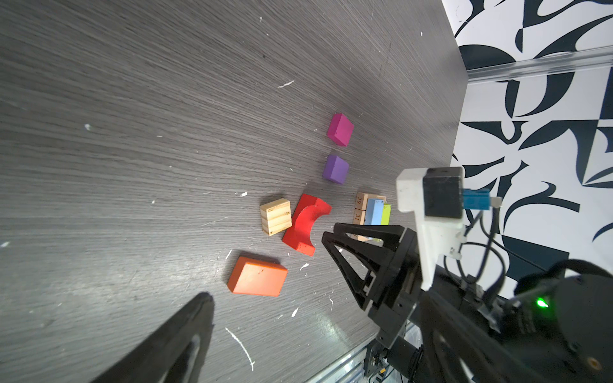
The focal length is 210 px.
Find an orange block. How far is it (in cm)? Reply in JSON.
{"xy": [258, 277], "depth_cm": 22.4}
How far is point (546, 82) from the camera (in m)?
0.629
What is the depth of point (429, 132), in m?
0.536
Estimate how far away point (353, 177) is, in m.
0.339
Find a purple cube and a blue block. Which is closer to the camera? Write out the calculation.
Purple cube: pixel (337, 168), depth ≈ 28.5 cm
Blue block: pixel (375, 204), depth ≈ 34.1 cm
Depths: 28.5 < 34.1
Answer: purple cube
